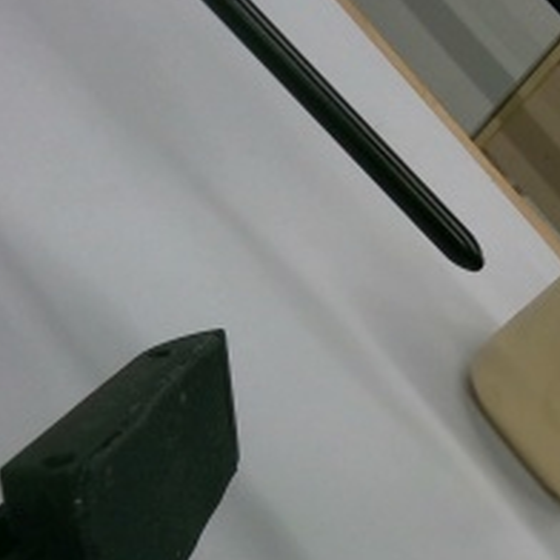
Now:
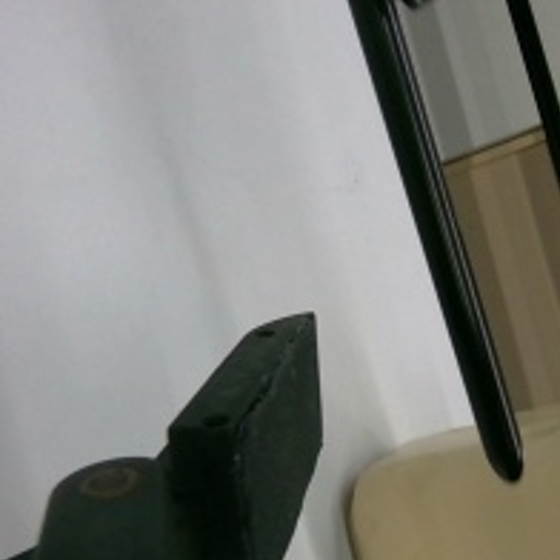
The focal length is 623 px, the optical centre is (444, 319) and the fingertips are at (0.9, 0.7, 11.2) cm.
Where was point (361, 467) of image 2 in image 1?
[473, 351]
